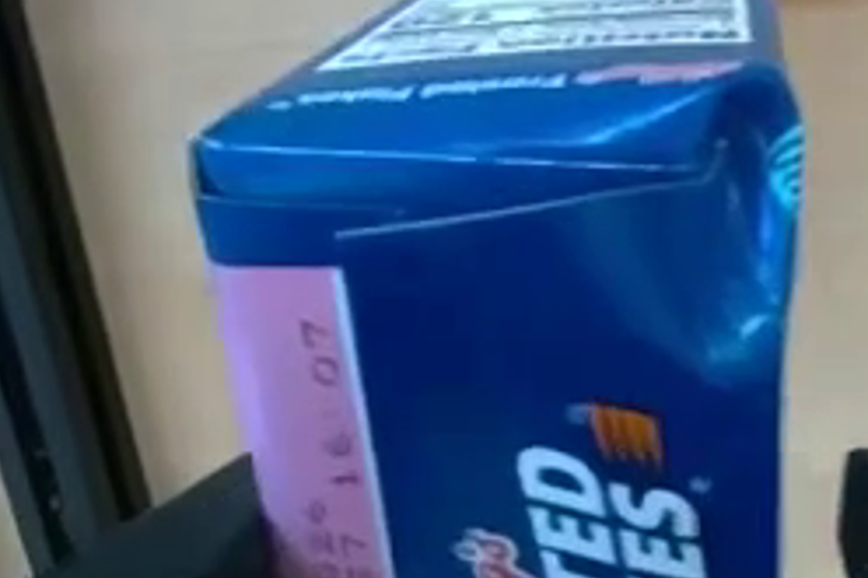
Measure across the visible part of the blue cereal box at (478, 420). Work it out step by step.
Actual span ≈ 3.9 cm
Endpoints: (239, 420), (778, 420)
Span in the image = 778 - 239 = 539 px
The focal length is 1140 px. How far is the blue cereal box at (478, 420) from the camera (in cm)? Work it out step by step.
Depth = focal length * actual span / span in the image = 1140 * 3.9 / 539 = 8.2 cm
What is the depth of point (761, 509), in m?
0.08
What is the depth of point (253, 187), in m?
0.08
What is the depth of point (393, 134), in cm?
7.5
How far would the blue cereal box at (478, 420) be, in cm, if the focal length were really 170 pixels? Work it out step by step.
Depth = focal length * actual span / span in the image = 170 * 3.9 / 539 = 1.2 cm
